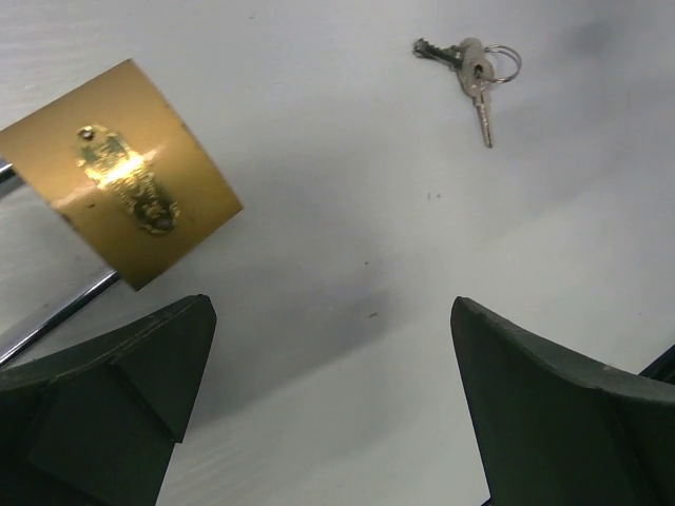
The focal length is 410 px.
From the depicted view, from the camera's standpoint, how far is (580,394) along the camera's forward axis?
2.70 inches

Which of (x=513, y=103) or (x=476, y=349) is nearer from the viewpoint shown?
(x=476, y=349)

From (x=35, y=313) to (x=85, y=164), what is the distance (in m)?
0.051

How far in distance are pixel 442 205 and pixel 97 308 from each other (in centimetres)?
15.4

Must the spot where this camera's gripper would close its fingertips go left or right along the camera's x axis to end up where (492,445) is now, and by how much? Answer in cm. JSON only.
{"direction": "right", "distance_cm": 4.5}

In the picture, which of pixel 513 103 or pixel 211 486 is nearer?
pixel 211 486

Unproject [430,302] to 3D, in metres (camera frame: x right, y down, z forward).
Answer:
(0.045, 0.023, 0.207)

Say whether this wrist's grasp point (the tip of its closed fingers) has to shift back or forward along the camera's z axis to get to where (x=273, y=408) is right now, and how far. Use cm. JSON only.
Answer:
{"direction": "forward", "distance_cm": 2.2}

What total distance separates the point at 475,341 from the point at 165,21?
0.472 ft

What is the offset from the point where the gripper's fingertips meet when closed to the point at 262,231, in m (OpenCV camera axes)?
(-0.027, -0.026, 0.011)

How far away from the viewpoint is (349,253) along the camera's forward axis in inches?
7.14

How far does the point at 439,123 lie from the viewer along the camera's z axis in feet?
0.648

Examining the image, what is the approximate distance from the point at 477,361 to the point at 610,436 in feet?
0.201

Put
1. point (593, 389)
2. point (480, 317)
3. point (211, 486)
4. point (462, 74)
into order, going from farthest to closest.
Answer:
point (462, 74) → point (211, 486) → point (480, 317) → point (593, 389)

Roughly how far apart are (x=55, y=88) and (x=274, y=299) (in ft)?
0.330

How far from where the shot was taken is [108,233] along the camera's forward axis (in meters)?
0.122

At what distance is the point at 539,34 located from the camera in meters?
0.225

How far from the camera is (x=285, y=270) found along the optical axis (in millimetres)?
167

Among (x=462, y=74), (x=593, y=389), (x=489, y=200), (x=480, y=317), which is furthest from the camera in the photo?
(x=489, y=200)

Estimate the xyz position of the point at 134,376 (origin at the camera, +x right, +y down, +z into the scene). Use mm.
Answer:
(-50, 29, 98)

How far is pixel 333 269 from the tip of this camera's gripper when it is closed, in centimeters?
3.1

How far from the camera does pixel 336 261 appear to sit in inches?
7.02

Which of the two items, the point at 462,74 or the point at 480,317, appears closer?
the point at 480,317

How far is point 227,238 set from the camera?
15.5 cm

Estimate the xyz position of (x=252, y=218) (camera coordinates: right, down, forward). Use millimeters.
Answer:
(-34, -15, 158)

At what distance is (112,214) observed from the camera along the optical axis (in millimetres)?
122
